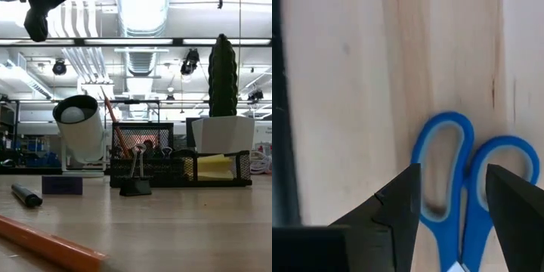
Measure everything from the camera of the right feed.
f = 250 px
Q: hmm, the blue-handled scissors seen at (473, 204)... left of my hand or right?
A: Right
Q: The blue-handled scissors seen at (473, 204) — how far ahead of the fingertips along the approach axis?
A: 0.9 in
